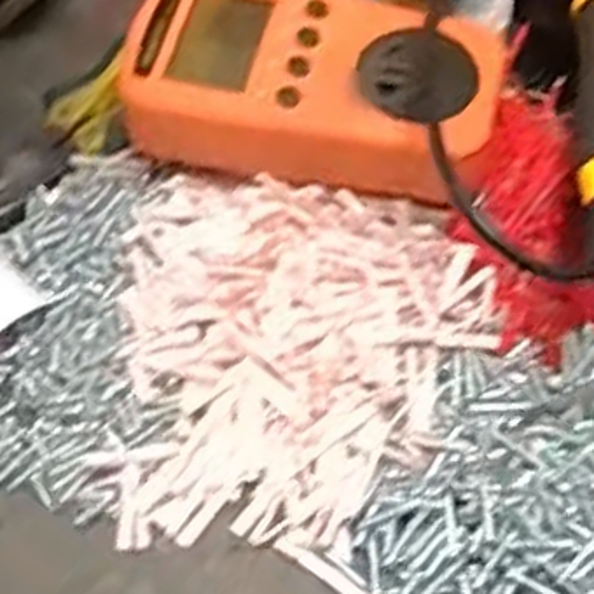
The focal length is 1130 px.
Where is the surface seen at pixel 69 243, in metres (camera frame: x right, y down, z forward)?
(-0.080, -0.019, 0.412)

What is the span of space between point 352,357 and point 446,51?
0.111 m

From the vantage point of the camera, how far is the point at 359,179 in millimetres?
393

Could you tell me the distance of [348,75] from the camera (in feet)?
1.259

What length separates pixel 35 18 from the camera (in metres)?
0.484

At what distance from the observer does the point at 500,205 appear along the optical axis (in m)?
0.396

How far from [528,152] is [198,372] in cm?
14.1

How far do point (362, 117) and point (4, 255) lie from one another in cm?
13.8

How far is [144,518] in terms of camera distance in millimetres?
377

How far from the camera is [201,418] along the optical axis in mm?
385

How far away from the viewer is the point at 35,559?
374 mm

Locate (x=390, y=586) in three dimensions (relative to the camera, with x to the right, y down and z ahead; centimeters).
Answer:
(3.0, 9.2, 36.3)

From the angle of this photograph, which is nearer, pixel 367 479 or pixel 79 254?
pixel 367 479

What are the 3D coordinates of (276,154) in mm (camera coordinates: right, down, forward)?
(-7, -49, 388)

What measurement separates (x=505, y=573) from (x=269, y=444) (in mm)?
87

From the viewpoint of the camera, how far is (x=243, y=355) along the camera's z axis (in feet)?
1.271

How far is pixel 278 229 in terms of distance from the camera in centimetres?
40.0

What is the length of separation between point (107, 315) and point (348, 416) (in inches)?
3.63

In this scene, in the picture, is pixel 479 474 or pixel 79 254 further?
pixel 79 254

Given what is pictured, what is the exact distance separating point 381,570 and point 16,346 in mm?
146

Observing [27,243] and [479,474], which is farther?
[27,243]
